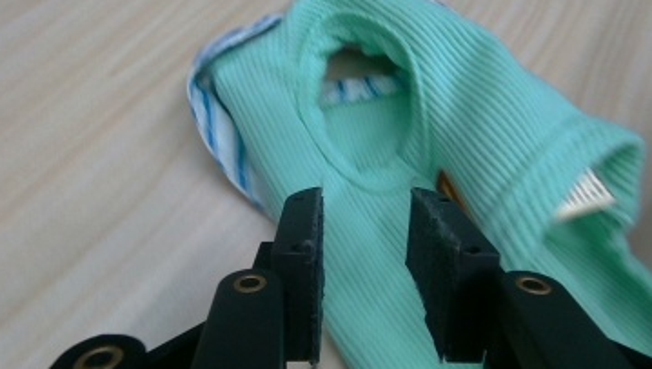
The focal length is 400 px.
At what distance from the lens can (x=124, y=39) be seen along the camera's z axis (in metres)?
0.20

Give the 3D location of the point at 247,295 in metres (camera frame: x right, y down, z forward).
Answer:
(-0.013, 0.019, 0.068)

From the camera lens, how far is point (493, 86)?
0.447ft

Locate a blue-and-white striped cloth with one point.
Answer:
(209, 115)

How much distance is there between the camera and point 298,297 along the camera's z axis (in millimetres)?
76

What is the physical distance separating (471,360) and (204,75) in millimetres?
144

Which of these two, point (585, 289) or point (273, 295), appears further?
point (585, 289)

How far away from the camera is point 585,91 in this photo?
21.8 cm

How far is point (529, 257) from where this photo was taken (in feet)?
0.38

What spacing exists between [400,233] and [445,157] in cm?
3.7

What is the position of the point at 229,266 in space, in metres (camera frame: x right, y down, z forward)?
(-0.038, 0.032, 0.156)

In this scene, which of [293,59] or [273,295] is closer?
[273,295]

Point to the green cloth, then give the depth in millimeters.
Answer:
(493,133), 131 millimeters

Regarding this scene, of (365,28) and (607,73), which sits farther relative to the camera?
(607,73)

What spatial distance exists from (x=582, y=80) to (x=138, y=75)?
9.32 inches

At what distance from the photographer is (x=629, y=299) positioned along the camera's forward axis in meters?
0.14

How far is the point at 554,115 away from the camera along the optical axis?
0.13 meters

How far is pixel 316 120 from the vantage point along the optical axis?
16.6cm

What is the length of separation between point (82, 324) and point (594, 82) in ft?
0.90
